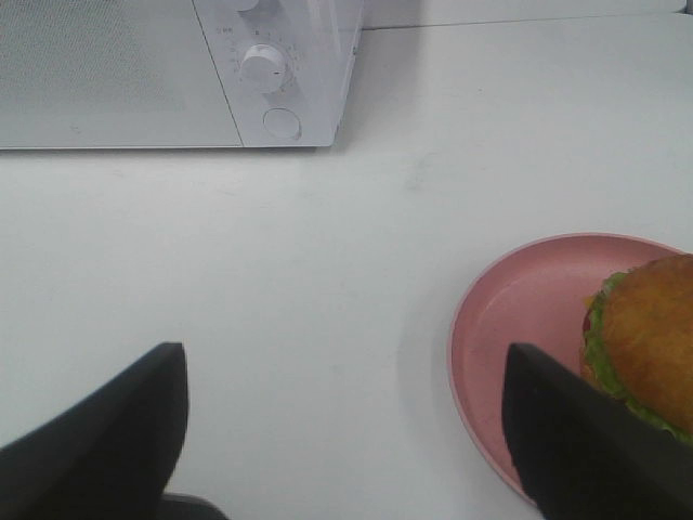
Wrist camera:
Operator: From this vantage point, how far off is pixel [34, 187]? [metres]
Robot: ~0.564 m
Operator: Is the pink plate at [509, 314] out past 0.2 m from the camera?
Robot: Yes
Operator: which is nearer, pixel [156, 159] or the burger at [650, 337]
Robot: The burger at [650, 337]
Operator: Distance of pixel [462, 428] from the lens? [metres]
Robot: ~0.348 m
Operator: Estimate the true distance between the burger at [650, 337] and pixel [462, 428]. [metres]
Robot: ~0.128 m
